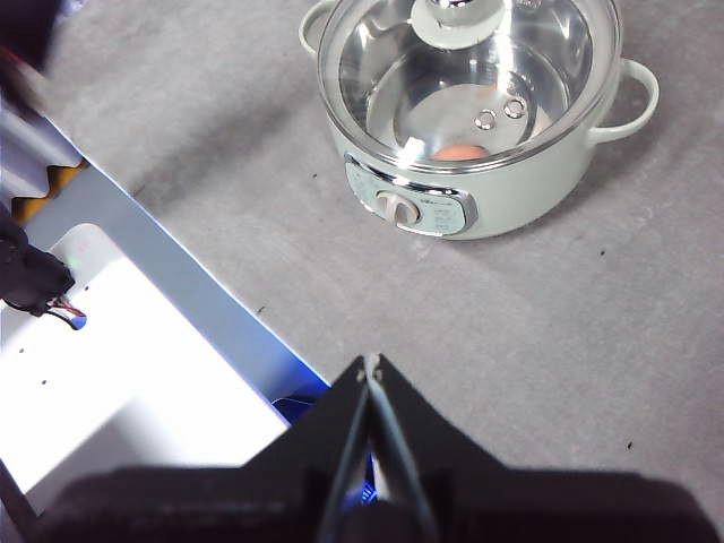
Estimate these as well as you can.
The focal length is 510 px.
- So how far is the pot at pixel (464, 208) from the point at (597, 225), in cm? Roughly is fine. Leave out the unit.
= 15
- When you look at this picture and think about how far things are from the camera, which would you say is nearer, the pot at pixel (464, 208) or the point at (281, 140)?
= pot at pixel (464, 208)
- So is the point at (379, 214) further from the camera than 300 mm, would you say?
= Yes
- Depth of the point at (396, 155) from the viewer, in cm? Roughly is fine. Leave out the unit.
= 39
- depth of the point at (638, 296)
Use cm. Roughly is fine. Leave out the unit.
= 45
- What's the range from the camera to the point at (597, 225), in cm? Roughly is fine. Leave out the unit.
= 48
